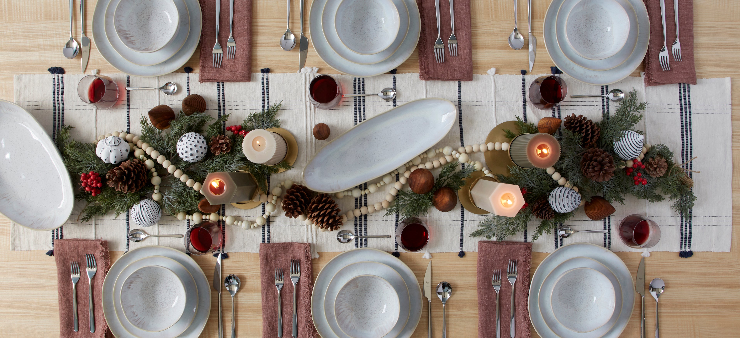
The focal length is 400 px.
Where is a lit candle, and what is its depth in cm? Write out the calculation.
Position in the image: (496, 197)
Endpoints: (471, 189), (523, 204)
Span in the image = sqrt((523 - 471)^2 + (204 - 189)^2) = 54 px
True span ≈ 11.7 cm
Depth = focal length * true span / span in the image = 400 * 11.7 / 54 = 86.7 cm
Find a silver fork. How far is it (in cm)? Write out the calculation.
Position in the image: (74, 290)
Endpoints: (74, 262), (75, 331)
Span in the image = sqrt((75 - 74)^2 + (331 - 262)^2) = 69 px
True span ≈ 18.1 cm
Depth = focal length * true span / span in the image = 400 * 18.1 / 69 = 104.9 cm
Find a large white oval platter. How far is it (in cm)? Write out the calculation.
Position in the image: (379, 145)
Endpoints: (306, 182), (454, 107)
Span in the image = sqrt((454 - 306)^2 + (182 - 107)^2) = 166 px
True span ≈ 42.0 cm
Depth = focal length * true span / span in the image = 400 * 42.0 / 166 = 101.2 cm
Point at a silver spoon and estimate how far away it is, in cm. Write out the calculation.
Position in the image: (610, 96)
Endpoints: (570, 96), (624, 95)
Span in the image = sqrt((624 - 570)^2 + (96 - 95)^2) = 54 px
True span ≈ 13.7 cm
Depth = focal length * true span / span in the image = 400 * 13.7 / 54 = 101.5 cm
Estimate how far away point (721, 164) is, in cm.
106.0
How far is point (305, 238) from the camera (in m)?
1.05
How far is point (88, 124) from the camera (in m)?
1.06
